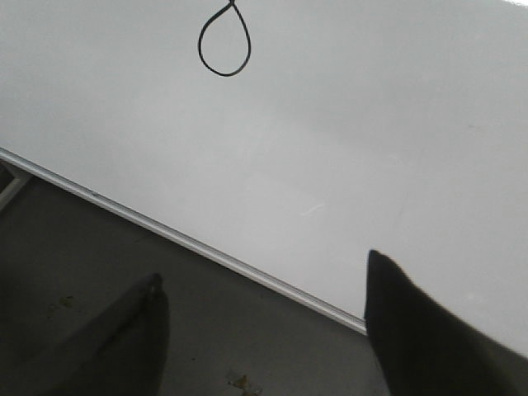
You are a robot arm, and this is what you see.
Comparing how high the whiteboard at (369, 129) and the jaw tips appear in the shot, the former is higher.
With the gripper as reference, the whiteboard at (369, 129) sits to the right.
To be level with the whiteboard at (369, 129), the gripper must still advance 273 mm.
